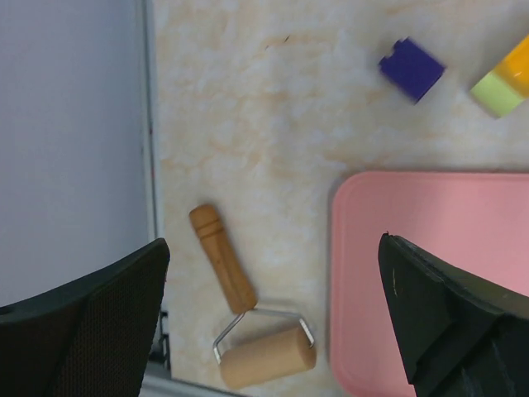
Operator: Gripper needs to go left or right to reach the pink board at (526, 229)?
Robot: right
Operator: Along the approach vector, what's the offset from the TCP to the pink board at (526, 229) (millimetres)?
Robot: about 85 mm
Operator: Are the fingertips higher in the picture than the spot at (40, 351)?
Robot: yes
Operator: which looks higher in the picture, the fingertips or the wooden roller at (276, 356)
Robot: the fingertips
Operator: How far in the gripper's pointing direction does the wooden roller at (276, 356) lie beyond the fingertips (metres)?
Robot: about 0.023 m
